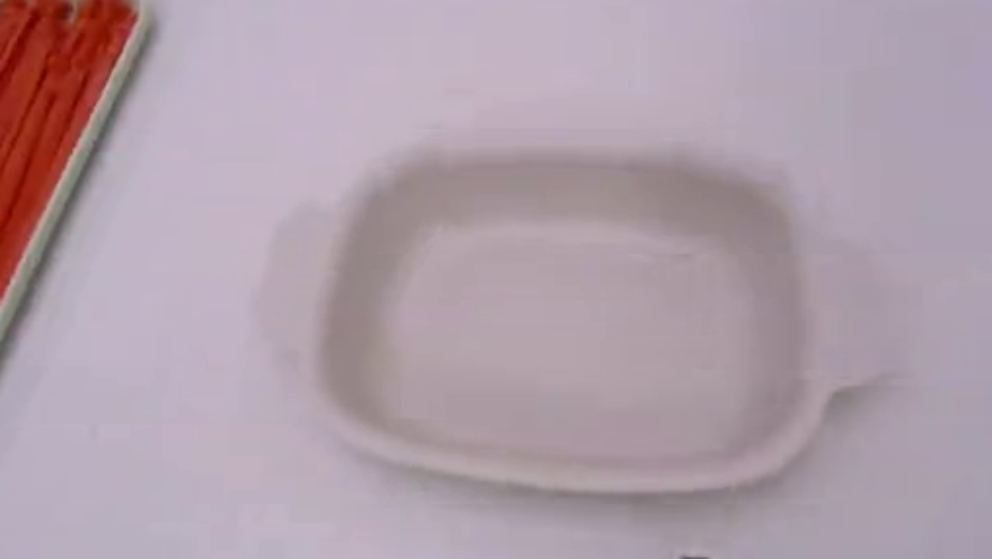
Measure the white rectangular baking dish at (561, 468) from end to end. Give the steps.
Real span ≈ 22.4 cm
Endpoints: (278, 323), (868, 323)
Span in the image = 868 − 278 = 590 px
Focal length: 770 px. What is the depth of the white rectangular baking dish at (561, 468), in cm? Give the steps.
Distance = focal length × real span ÷ span in the image = 770 × 22.4 ÷ 590 = 29.2 cm
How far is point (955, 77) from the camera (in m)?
0.365
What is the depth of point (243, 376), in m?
0.338
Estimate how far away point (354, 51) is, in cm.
41.9
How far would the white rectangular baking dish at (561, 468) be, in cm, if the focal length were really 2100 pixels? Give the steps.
Distance = focal length × real span ÷ span in the image = 2100 × 22.4 ÷ 590 = 79.7 cm
